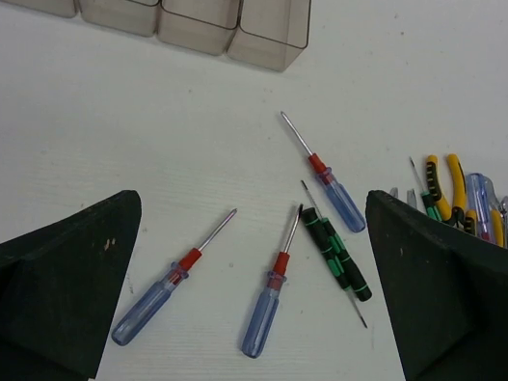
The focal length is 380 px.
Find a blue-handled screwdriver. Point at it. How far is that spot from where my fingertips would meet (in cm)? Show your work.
Where the fingertips would meet: pixel (251, 198), depth: about 14.9 cm
Blue-handled screwdriver: pixel (335, 192), depth: about 42.8 cm
Forward = object depth - fingertip depth = 42.8 - 14.9 = 27.9 cm
Right of the fingertips: about 8.4 cm
Down from the fingertips: about 2.4 cm
Total distance = sqrt(forward^2 + right^2 + down^2) = sqrt(27.9^2 + 8.4^2 + 2.4^2) = 29.2 cm
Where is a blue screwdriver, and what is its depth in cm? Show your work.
Position in the image: (256, 335)
Edges: (249, 356), (301, 204)
Size in the image = sqrt((301 - 249)^2 + (356 - 204)^2) = 161 px
Physical size: about 16.1 cm
Depth = focal length * physical size / size in the image = 380 * 16.1 / 161 = 38.0 cm
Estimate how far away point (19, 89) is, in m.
0.354
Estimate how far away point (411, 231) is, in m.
0.103
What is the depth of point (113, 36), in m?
0.396
